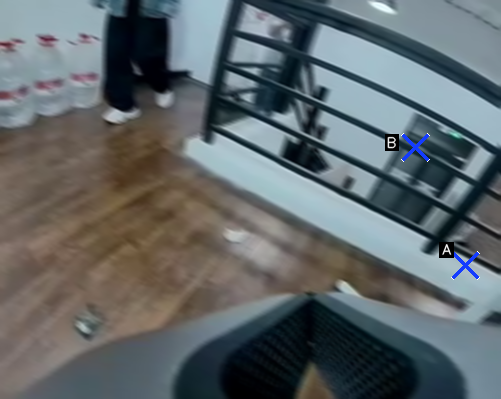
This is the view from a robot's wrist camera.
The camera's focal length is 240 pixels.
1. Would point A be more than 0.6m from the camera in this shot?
yes
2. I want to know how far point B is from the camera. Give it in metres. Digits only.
0.873
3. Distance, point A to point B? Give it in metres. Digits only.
0.837
